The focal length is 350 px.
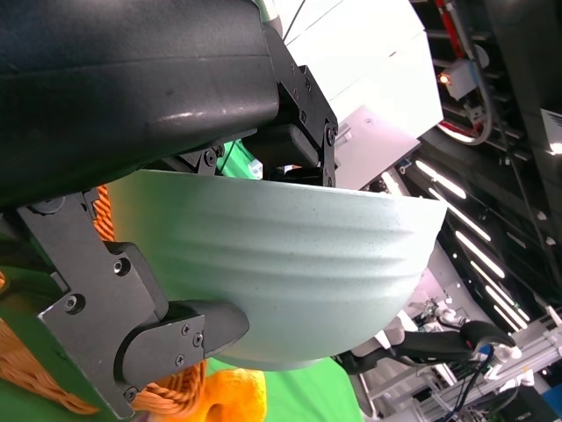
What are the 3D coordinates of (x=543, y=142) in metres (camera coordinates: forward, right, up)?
(3.506, 2.650, 0.714)

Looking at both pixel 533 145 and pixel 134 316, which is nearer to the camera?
pixel 134 316

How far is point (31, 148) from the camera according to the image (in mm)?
66

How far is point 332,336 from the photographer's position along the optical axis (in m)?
0.17

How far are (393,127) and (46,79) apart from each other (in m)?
1.31

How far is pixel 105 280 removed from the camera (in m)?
0.09

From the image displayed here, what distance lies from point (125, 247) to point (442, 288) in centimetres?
590.3

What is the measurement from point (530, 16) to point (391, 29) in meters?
1.82

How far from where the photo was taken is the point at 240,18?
0.10 metres

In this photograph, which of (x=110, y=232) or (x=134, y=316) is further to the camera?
(x=110, y=232)

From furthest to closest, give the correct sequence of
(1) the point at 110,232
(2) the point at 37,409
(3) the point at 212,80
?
(1) the point at 110,232 → (2) the point at 37,409 → (3) the point at 212,80

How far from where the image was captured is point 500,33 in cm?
294.1

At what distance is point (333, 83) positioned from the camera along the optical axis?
1746mm

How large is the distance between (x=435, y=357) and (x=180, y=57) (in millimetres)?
1900

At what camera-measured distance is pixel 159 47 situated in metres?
0.08

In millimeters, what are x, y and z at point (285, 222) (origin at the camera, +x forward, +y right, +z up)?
(147, 0, -5)

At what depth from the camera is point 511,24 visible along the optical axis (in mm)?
2806

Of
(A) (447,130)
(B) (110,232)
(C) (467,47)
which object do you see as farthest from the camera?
(A) (447,130)

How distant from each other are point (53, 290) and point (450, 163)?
5.57 m

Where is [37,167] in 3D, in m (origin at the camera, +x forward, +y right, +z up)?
(0.069, -0.051, 0.009)

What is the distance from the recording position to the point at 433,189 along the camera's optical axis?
521.9cm

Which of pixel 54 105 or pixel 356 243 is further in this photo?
pixel 356 243

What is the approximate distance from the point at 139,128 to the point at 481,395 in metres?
2.66
